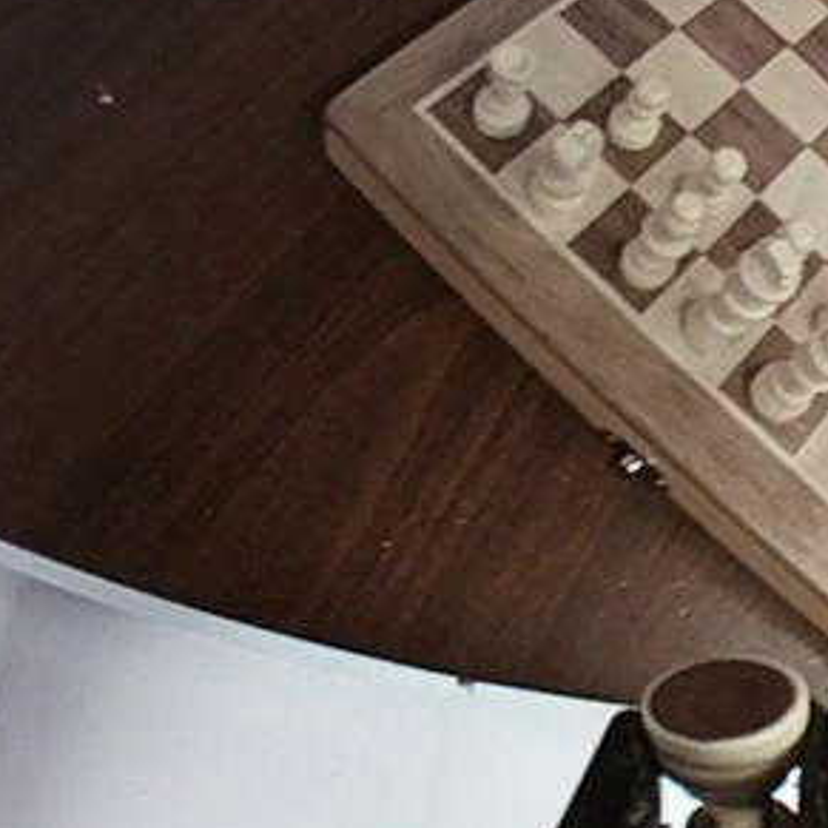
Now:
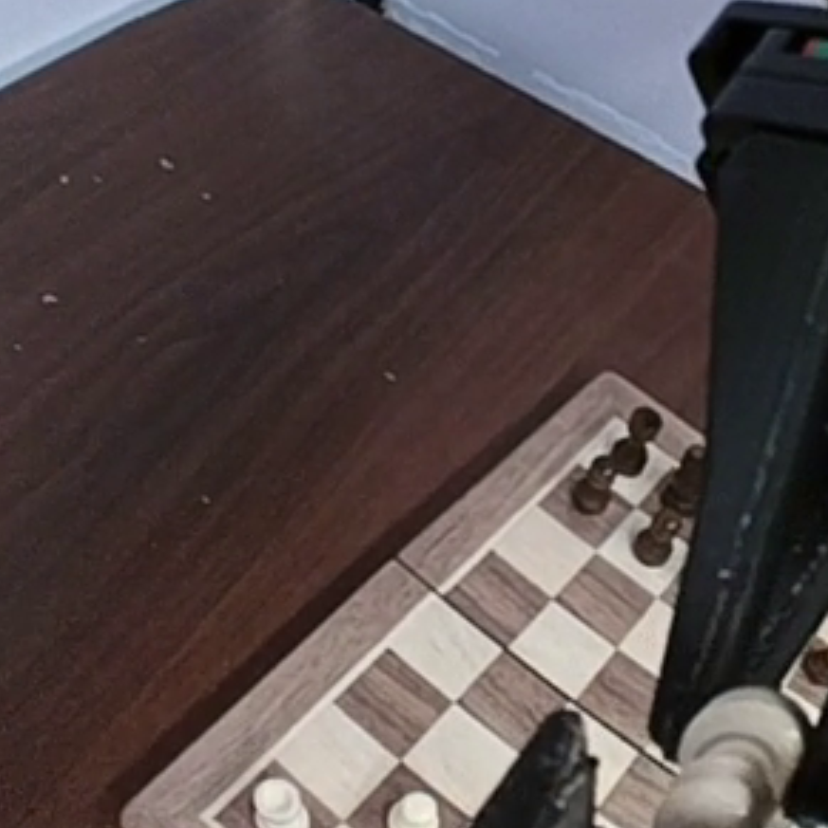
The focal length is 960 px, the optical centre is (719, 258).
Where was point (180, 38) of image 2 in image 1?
out of view
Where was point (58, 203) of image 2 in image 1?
out of view
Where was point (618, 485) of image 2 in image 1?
out of view
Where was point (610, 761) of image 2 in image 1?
[823, 105]
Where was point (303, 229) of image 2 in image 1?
out of view
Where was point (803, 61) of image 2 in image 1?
moved
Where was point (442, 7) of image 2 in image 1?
out of view
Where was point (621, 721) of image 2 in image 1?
out of view
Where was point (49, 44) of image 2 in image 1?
out of view
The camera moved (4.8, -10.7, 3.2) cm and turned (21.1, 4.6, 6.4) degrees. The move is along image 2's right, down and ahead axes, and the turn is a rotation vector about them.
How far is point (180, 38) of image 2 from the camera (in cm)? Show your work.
In image 1: out of view, so can't triangulate
Depth by eye ~ 54.4 cm
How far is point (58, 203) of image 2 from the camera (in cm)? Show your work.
In image 1: out of view, so can't triangulate
Depth by eye ~ 41.7 cm
